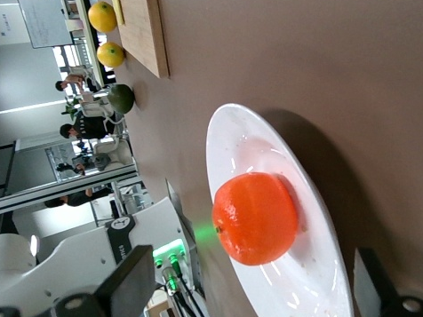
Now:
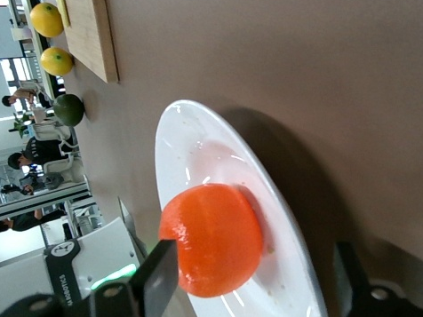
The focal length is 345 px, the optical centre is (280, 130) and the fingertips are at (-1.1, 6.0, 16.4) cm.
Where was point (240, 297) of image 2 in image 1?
[277, 268]
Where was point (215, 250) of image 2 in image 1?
[259, 227]
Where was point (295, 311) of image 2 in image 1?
[324, 280]
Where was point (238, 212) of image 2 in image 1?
[277, 197]
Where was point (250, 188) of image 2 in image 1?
[287, 177]
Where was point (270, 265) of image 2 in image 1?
[303, 242]
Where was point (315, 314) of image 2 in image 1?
[339, 282]
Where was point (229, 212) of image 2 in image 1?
[270, 197]
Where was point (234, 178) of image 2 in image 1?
[273, 168]
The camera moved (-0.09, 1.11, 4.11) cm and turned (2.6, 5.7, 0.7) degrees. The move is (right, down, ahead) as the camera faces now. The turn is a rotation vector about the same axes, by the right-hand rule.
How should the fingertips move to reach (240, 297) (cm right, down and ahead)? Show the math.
Match in image 1: (277, 268)
Lens distortion: small
With the camera's turn undone = (277, 268) rotated by (-2.6, -5.7, -0.7) degrees = (244, 288)
Disparity in y = 288 - 297 = -9 px, too small to triangulate
Estimated depth ~ 27.3 cm
Right of the camera ~ -3.2 cm
Down from the camera ~ 13.4 cm
Offset = (right, down, depth) - fingertips = (-3.2, 13.4, 27.3) - (-1.1, 6.0, 16.4) = (-2.1, 7.4, 10.9) cm
Between the fingers? no
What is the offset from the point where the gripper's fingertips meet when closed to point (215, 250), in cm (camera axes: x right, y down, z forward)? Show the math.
Match in image 1: (259, 227)
Lens distortion: small
With the camera's turn undone = (259, 227) rotated by (-2.6, -5.7, -0.7) degrees = (225, 246)
Disparity in x = 225 - 215 = 10 px
Pixels from centre = 225 - 280 = -55 px
Depth = (focal length * move right - pixels from centre * move ahead) / disparity = (345 * (-0.09) - (-55) * 4.11) / 10 = (-31.05 - (-226.05)) / 10 = 195 / 10 = 19.5 cm
Right of the camera = (x - centre x) * depth / focal length = (215 - 280) * 19.5 / 345 = -3.7 cm
Down from the camera = (y - centre y) * depth / focal length = (250 - 130) * 19.5 / 345 = 6.8 cm
Offset = (right, down, depth) - fingertips = (-3.7, 6.8, 19.5) - (-1.1, 6.0, 16.4) = (-2.6, 0.8, 3.1) cm
Between the fingers? no
